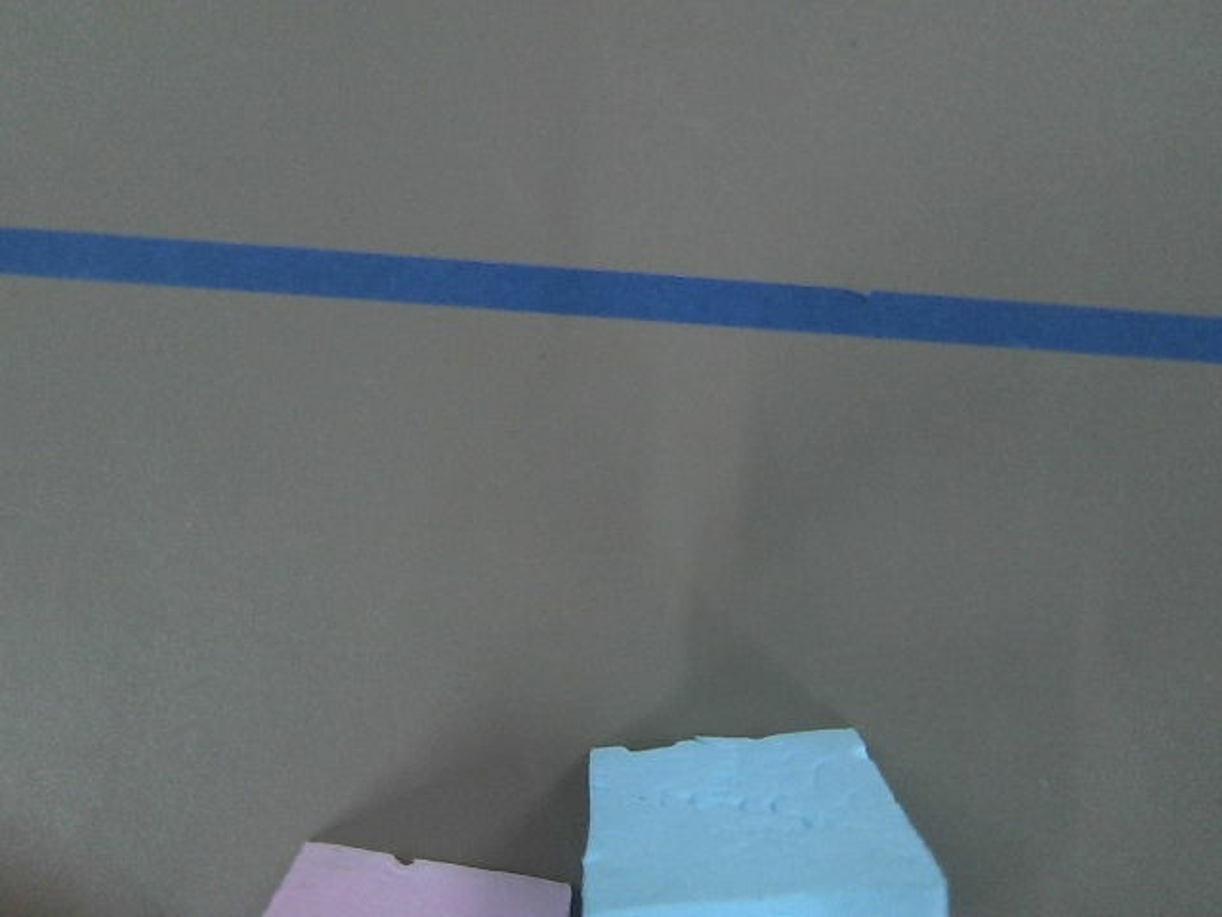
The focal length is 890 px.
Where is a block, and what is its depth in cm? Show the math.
Location: (783, 826)
Edges: (590, 823), (907, 823)
Size in the image = 907 - 590 = 317 px
Physical size ≈ 5.9 cm
Distance = focal length · physical size / size in the image = 890 · 5.9 / 317 = 16.6 cm
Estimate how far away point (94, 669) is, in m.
0.203
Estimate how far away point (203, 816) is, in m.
0.207
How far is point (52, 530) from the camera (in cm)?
19.9
